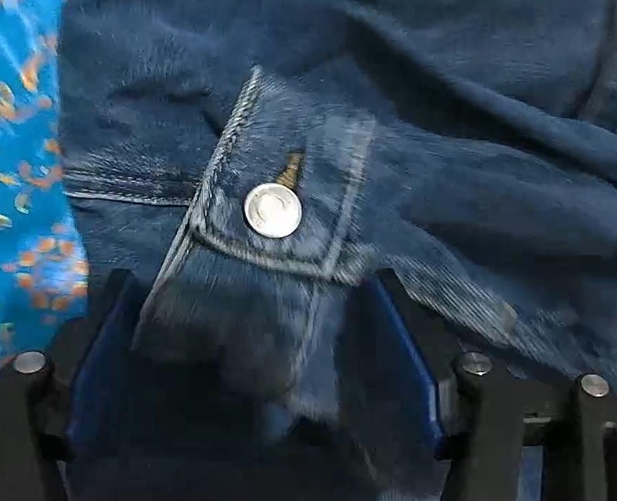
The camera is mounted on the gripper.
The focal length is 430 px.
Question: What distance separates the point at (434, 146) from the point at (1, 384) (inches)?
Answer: 4.9 in

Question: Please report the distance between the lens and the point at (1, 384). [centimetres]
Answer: 6.1 cm

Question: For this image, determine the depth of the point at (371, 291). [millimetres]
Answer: 108 mm

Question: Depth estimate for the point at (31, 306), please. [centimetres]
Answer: 12.6 cm

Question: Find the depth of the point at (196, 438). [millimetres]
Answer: 112 mm

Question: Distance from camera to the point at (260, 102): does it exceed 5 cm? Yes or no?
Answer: yes

